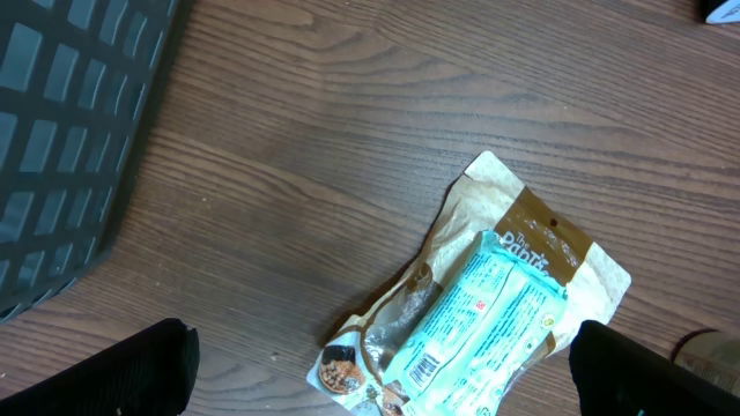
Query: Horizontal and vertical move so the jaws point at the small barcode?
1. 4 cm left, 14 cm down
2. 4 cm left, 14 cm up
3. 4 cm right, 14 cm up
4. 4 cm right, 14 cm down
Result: 4
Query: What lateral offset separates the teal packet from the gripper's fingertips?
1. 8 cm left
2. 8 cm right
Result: 2
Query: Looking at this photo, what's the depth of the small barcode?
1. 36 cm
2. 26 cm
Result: 2
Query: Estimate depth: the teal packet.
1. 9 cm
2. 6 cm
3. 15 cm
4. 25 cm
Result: 4
